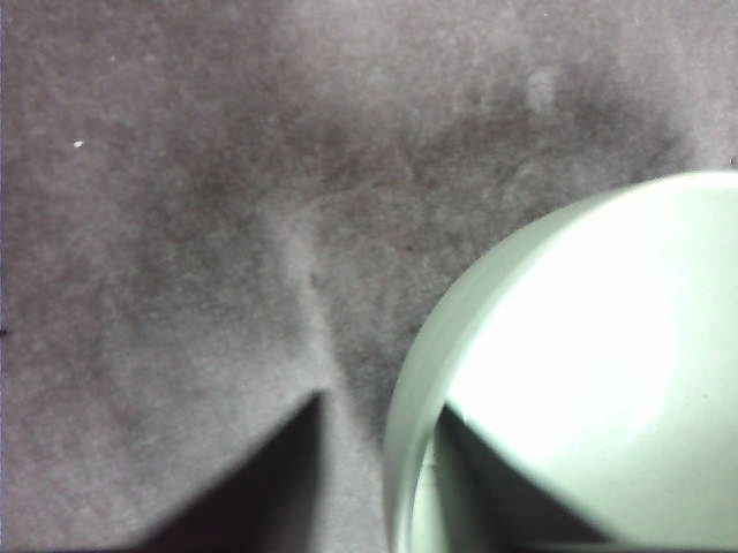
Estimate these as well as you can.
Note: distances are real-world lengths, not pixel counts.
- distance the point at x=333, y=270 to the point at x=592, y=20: 10 cm
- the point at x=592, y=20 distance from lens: 15 cm
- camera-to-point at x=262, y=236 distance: 14 cm
